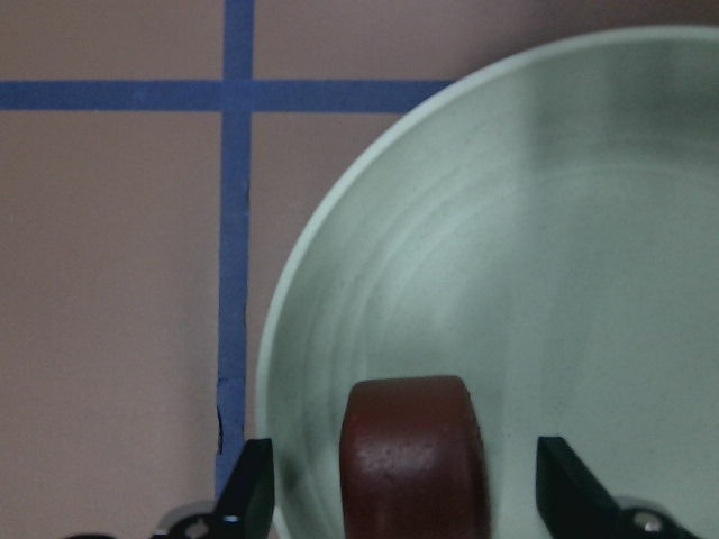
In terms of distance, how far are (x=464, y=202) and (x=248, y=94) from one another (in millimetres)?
75

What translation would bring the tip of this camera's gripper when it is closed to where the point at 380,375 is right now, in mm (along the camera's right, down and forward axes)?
(-7, -25, 1)

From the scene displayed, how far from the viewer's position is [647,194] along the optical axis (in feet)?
0.477

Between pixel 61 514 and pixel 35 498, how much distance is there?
0.46 inches

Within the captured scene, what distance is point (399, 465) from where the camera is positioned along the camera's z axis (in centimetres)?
12.6

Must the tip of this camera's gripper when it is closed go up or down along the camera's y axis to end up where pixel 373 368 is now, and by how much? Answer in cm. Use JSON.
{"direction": "up", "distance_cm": 2.7}

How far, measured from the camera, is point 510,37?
15.0cm

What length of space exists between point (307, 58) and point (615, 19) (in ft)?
0.292

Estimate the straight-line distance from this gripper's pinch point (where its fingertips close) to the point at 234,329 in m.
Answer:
0.068

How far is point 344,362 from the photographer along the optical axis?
0.525ft

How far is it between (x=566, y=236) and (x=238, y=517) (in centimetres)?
11.3

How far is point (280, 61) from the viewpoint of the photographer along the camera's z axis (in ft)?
0.527

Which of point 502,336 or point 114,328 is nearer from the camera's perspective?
point 502,336

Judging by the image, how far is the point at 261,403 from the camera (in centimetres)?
14.5

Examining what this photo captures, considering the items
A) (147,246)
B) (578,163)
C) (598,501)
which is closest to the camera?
(598,501)

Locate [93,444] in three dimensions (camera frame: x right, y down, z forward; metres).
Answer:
(-0.096, 0.062, 0.184)

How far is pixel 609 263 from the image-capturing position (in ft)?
0.488

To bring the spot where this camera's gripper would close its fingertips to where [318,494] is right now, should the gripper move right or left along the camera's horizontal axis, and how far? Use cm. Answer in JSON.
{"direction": "left", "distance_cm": 2.6}

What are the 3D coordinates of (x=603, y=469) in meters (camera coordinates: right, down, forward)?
(0.071, 0.060, 0.154)

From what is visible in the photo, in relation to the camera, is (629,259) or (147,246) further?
(147,246)

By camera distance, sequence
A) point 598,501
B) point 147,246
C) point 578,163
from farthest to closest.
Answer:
point 147,246 → point 578,163 → point 598,501

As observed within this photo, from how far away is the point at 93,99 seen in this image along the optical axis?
0.562ft

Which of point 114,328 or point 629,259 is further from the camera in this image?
point 114,328

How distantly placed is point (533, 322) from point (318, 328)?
6.4 cm

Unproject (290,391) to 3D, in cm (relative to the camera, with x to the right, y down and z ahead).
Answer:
(-2.2, 3.6, 15.2)

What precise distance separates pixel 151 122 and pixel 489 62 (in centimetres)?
10.8

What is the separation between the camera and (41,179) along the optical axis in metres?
0.177
